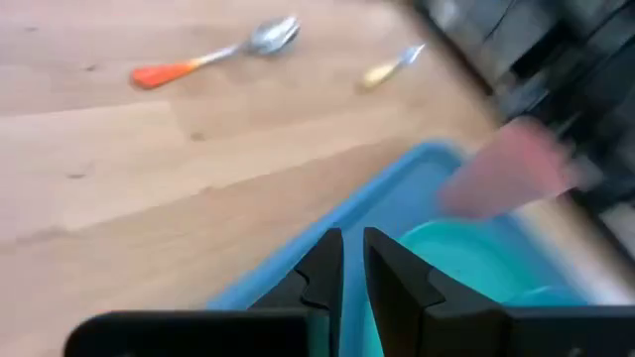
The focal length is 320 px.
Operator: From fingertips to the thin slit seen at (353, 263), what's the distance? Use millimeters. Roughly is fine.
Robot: 180 millimeters.
